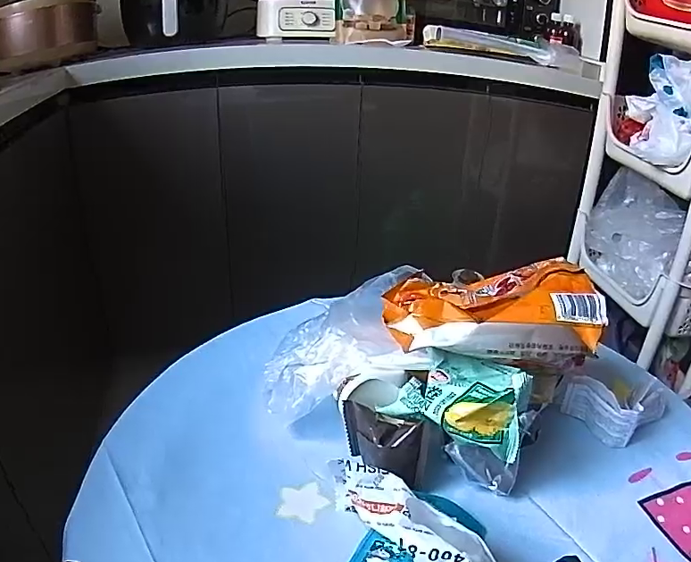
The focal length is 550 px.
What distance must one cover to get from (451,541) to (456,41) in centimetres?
124.6

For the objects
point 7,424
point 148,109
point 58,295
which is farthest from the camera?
point 148,109

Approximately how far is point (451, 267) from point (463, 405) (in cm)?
111.2

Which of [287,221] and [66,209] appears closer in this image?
[66,209]

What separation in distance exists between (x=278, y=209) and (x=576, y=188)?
78.7 centimetres

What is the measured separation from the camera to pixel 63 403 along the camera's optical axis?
0.88m

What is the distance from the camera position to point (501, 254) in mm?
1442

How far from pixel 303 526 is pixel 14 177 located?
2.353ft

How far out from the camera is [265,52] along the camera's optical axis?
1069 millimetres

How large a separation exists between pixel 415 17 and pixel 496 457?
4.104ft

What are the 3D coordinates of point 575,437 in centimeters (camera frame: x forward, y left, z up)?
(42.4, -19.7, -12.4)

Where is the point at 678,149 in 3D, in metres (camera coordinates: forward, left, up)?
(0.863, -0.603, 0.279)

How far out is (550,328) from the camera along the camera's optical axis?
0.33 meters

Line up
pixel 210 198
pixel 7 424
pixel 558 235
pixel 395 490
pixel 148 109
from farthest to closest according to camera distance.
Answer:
pixel 558 235
pixel 210 198
pixel 148 109
pixel 7 424
pixel 395 490

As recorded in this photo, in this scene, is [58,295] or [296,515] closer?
[296,515]

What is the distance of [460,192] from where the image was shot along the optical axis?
1329 mm

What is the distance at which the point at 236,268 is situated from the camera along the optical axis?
1280 millimetres

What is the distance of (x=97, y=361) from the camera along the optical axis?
1.16 metres

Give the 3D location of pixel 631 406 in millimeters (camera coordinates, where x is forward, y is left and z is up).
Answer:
(410, -242, -93)

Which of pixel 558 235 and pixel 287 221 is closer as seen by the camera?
pixel 287 221

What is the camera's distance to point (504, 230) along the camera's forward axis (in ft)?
4.61

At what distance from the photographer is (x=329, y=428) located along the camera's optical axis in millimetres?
420

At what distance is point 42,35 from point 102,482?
41.58 inches
